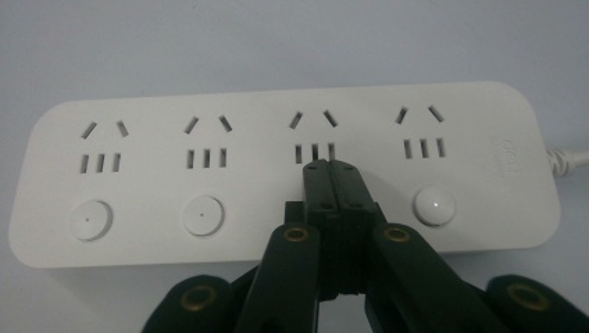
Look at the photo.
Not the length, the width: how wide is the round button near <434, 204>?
About 1.5 centimeters across.

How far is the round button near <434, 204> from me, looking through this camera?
Around 10.9 centimeters.

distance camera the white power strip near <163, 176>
11.5 centimeters from the camera.

